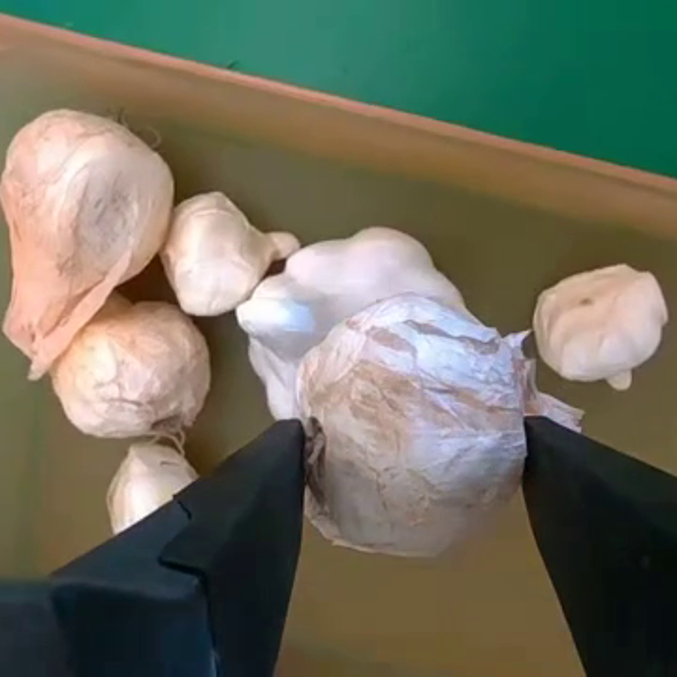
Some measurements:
Input: Describe the move, relative to the hand, that would put the fingertips at the whitish bulb near (414, 442). (Unit: centimetres) Tell me briefly.
Output: 0.0cm right, 0.7cm up and 0.9cm back to get there.
